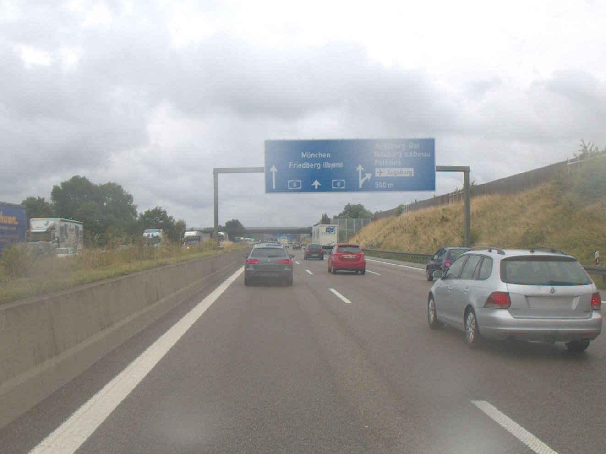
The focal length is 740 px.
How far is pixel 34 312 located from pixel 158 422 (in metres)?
1.77

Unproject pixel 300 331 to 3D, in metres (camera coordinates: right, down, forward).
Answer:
(-0.05, 1.73, 12.86)

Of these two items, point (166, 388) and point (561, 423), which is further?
point (166, 388)

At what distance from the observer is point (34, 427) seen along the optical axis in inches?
238

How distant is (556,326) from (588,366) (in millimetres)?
853

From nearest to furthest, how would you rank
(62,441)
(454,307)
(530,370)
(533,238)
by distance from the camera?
(62,441) → (530,370) → (454,307) → (533,238)

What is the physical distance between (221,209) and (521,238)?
2359 cm

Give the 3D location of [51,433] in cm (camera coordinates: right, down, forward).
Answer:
(-203, 159, 590)

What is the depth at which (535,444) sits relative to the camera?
5.77 metres

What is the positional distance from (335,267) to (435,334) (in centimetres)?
2412

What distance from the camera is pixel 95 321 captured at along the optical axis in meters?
9.46

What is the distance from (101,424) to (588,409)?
14.9 feet

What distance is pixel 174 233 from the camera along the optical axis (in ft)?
116

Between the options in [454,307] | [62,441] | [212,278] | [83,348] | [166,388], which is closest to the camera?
[62,441]

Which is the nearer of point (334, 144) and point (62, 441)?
point (62, 441)

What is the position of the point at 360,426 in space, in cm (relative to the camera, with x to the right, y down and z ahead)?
(49, 162, 628)

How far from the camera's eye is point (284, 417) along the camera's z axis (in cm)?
649

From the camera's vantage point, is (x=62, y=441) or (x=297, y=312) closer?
(x=62, y=441)

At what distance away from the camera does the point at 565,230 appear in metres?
46.4

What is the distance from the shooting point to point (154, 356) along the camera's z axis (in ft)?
32.4

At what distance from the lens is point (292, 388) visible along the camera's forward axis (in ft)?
25.9

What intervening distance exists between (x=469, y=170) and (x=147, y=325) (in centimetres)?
5213

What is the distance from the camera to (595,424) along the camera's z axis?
648 cm
